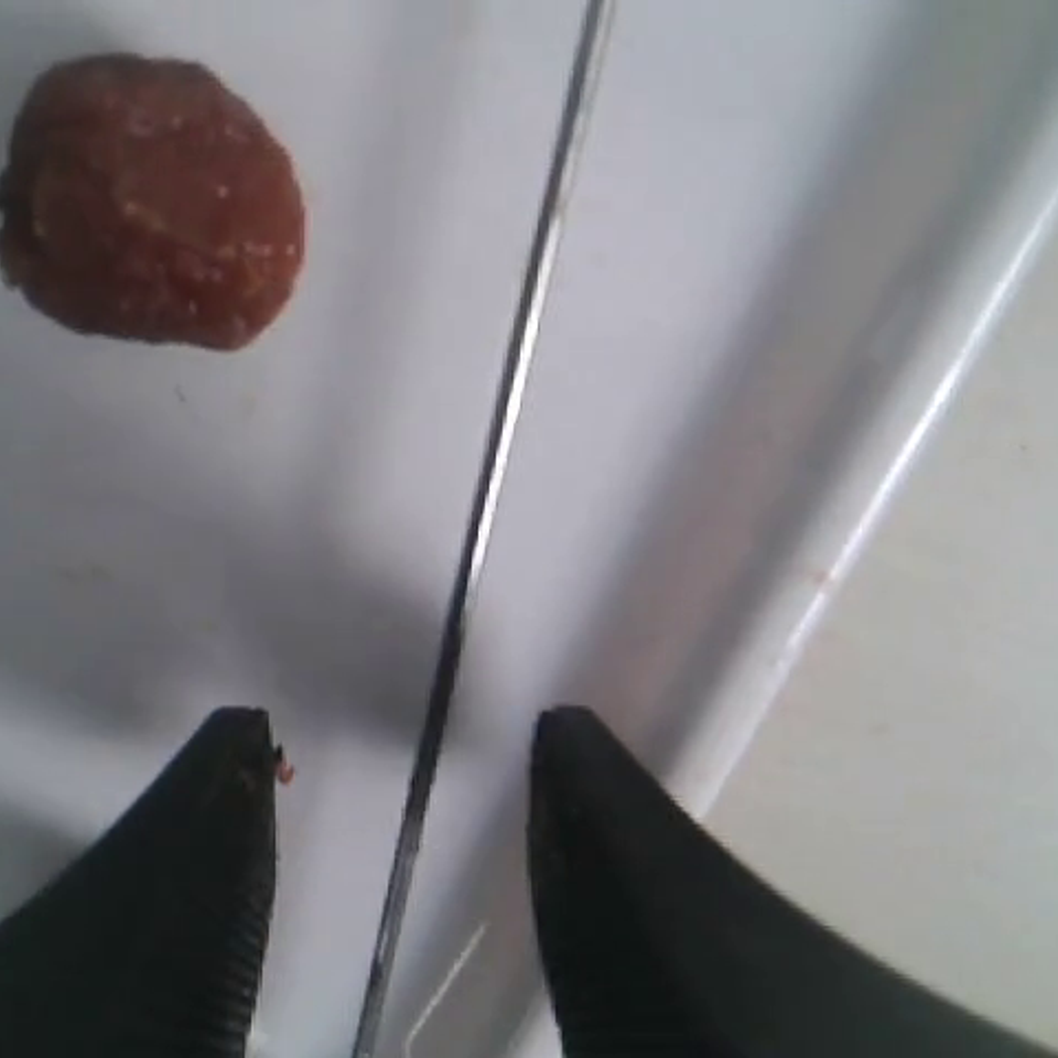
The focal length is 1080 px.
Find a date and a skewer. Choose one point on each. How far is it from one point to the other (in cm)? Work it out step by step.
Date: at (153, 199), depth ≈ 8.5 cm
Skewer: at (499, 419), depth ≈ 12.0 cm
Difference in the image plane ≈ 3.4 cm
Depth difference = 12.0 − 8.5 = 3.5 cm
Distance = √(difference in the image plane² + depth difference²) = √(3.4² + 3.5²) = 4.9 cm
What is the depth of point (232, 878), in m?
0.095
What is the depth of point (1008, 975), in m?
0.142
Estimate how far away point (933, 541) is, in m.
0.123
